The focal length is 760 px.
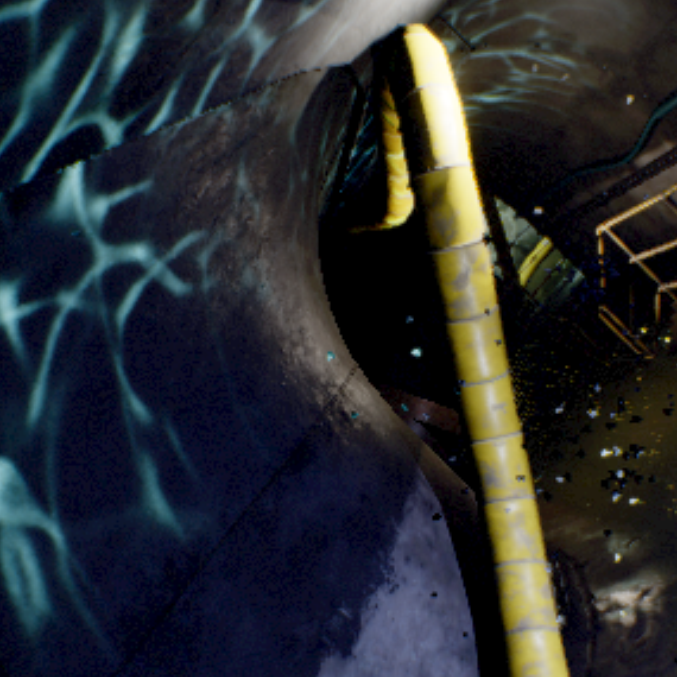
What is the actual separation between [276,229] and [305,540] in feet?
7.06

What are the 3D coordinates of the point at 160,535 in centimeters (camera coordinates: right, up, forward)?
(-95, -107, 408)

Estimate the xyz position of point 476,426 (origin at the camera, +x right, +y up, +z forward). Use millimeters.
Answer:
(998, -641, 5361)

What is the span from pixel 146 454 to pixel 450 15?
5140 millimetres

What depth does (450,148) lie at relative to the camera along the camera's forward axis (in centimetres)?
498

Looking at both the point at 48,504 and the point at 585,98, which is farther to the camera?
the point at 585,98

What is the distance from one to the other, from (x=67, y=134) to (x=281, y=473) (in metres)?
2.68

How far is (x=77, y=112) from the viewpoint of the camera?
279 cm

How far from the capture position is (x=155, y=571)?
13.0ft

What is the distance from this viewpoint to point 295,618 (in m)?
4.44

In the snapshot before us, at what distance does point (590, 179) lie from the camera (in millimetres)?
10655

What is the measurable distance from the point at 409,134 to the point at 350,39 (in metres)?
0.68

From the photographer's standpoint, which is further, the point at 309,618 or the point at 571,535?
the point at 571,535

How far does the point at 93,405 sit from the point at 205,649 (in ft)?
4.64

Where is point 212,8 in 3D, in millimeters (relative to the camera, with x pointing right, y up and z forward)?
(-468, 1244, 3057)

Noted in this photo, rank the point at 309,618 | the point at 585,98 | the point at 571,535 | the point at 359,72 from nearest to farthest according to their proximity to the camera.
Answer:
the point at 309,618
the point at 359,72
the point at 571,535
the point at 585,98

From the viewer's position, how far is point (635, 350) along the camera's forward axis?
33.6ft

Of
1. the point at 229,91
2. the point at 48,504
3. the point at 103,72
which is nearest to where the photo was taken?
the point at 103,72

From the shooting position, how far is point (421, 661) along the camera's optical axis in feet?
15.7

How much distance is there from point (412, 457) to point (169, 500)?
8.17 feet

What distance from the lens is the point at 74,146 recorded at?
117 inches

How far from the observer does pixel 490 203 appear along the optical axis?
18187 mm

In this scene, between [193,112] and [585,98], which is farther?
[585,98]
